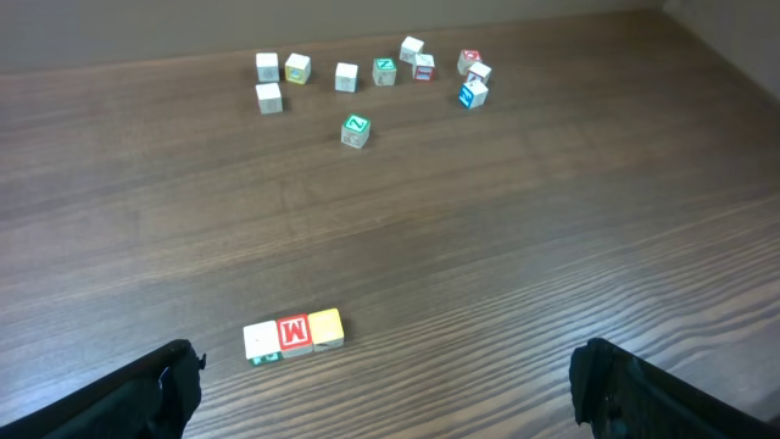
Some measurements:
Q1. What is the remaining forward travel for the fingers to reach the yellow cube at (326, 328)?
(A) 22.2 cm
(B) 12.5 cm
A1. A

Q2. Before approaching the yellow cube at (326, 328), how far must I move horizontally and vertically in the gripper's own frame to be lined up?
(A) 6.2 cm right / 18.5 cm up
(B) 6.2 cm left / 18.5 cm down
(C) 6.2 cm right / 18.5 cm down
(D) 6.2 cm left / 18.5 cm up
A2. B

